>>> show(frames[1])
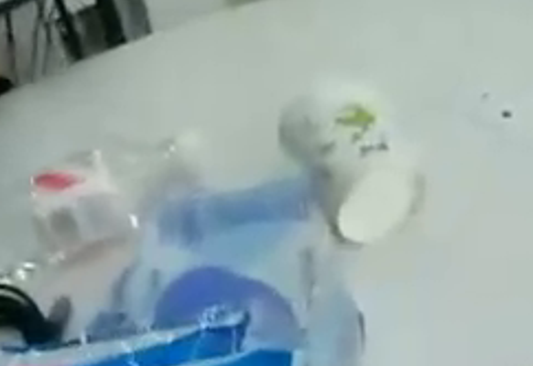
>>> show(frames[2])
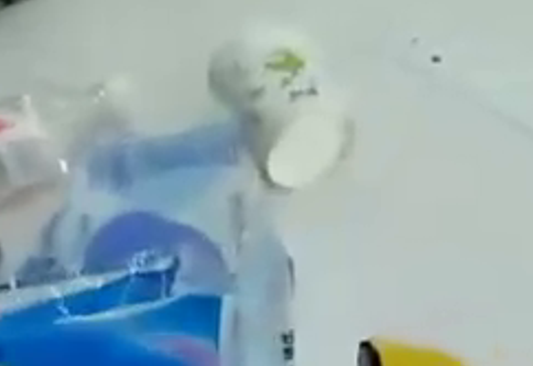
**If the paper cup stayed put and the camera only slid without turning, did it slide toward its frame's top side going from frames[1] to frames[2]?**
no

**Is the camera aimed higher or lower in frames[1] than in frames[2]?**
higher

